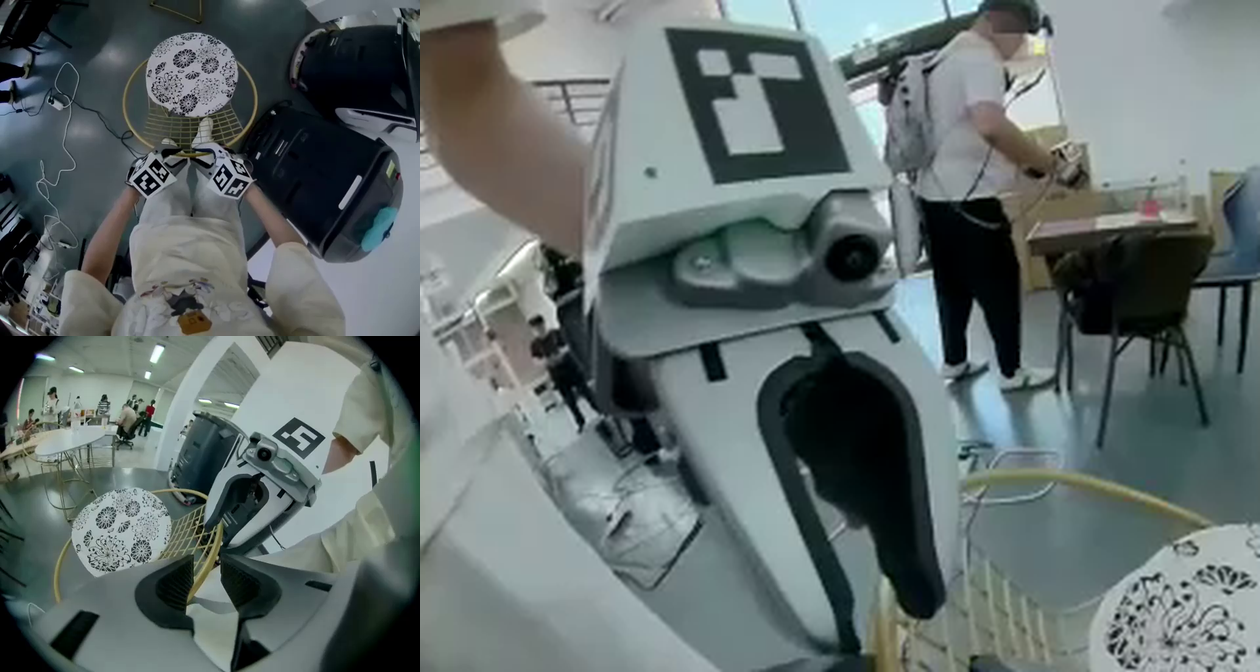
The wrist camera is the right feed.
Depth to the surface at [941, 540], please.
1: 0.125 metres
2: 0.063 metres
1
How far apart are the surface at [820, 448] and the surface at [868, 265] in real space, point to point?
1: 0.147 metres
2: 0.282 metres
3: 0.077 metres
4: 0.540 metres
3
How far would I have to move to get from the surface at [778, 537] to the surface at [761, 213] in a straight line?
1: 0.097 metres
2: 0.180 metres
1
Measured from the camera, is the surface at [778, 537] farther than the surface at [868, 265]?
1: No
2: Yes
1
